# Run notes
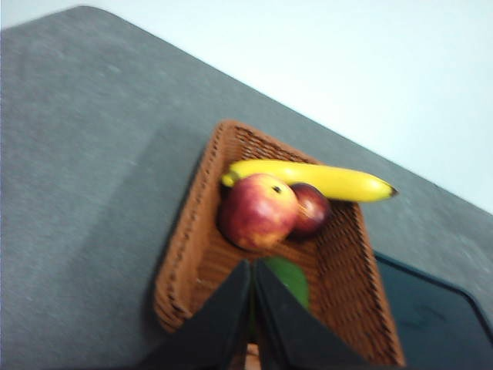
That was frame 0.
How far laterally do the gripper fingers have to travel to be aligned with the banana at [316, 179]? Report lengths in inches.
2.8 inches right
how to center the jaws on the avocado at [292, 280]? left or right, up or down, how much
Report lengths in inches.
1.2 inches right; 3.5 inches down
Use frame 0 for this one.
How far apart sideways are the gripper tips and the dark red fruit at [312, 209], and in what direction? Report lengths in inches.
2.4 inches right
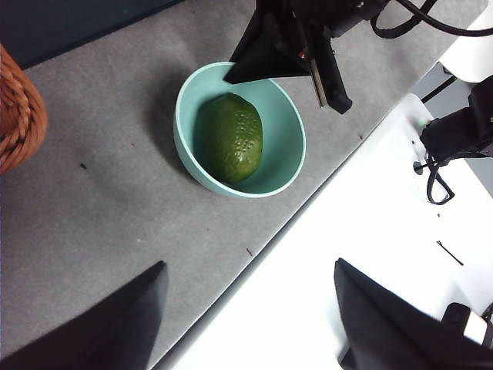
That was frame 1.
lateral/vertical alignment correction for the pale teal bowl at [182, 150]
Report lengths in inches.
2.1 inches left; 0.1 inches up
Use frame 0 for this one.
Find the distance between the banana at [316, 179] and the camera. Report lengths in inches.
15.8 inches
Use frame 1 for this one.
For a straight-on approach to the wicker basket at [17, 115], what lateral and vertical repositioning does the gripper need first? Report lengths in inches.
5.5 inches left; 1.4 inches up
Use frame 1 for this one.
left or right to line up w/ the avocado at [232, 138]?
left
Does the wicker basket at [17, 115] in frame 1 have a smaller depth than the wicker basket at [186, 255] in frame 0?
yes
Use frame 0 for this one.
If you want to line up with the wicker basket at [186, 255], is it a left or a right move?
left
